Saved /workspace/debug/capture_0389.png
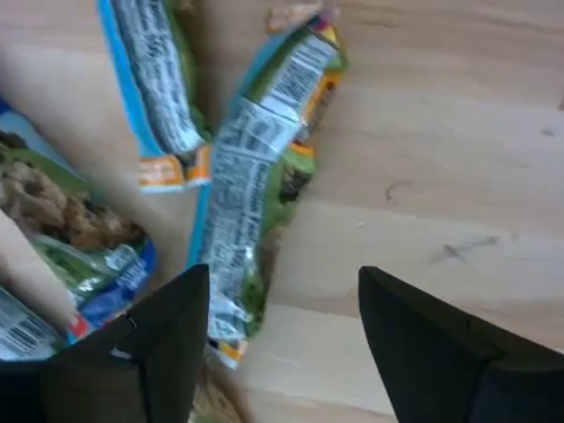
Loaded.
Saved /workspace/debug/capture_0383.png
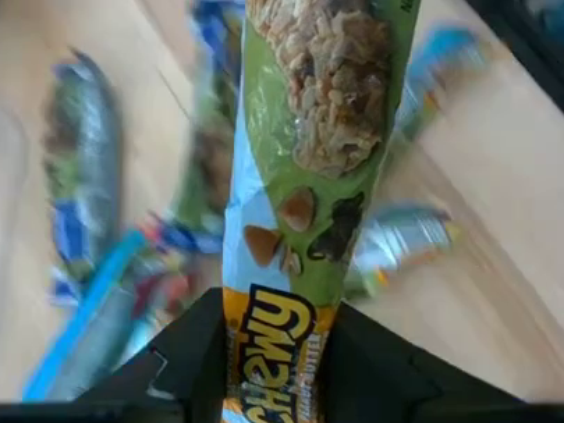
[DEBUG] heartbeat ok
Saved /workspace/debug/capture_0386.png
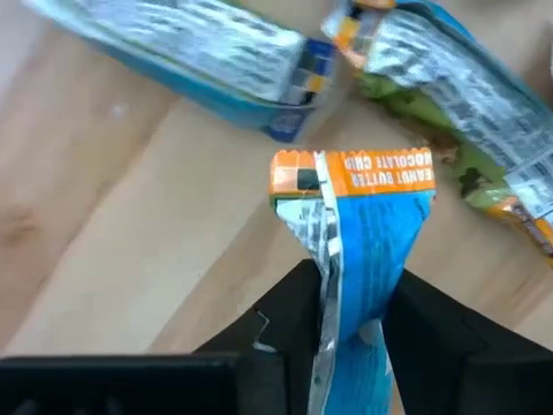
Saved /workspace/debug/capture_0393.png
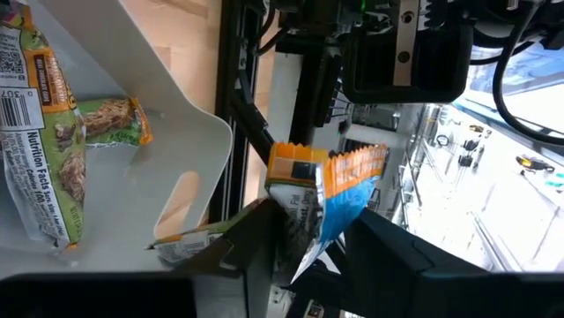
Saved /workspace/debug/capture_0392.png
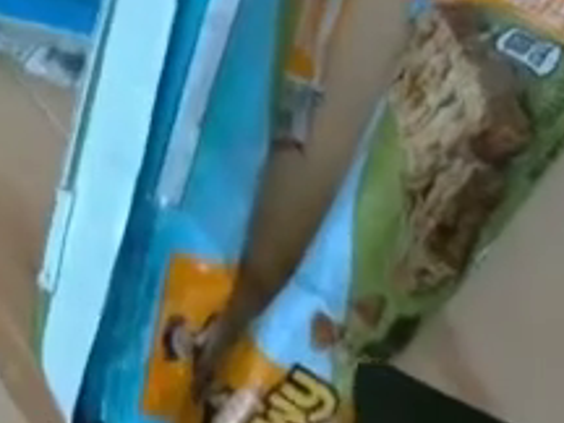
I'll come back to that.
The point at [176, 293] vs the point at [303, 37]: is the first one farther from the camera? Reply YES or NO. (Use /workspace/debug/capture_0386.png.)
YES
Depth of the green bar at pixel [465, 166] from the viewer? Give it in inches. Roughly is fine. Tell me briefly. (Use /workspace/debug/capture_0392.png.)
Approximately 7 inches.
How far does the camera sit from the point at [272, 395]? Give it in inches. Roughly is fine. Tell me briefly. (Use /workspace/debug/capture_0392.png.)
7 inches, roughly.
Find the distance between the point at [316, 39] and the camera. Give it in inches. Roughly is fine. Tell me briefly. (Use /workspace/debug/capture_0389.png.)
Maybe 4 inches.
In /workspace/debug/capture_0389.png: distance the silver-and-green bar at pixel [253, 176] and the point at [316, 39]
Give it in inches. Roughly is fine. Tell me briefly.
Straight line: 2 inches.
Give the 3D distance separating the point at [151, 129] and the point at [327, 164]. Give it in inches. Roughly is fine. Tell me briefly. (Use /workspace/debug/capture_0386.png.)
Around 3 inches.
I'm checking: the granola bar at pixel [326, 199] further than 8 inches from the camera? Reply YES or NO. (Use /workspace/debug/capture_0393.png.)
NO
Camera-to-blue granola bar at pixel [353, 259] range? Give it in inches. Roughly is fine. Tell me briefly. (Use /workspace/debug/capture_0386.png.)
The depth is 3 inches.
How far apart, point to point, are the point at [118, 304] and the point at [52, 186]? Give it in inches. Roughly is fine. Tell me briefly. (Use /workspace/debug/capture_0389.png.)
My estimate is 2 inches.
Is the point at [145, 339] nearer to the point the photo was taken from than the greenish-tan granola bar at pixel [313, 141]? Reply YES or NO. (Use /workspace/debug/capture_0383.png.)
NO
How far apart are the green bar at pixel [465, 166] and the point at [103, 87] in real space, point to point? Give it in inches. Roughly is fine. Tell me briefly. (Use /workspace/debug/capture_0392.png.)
Roughly 3 inches in a straight line.
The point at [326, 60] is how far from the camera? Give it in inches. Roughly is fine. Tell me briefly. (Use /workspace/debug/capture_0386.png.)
Roughly 4 inches from the viewpoint.
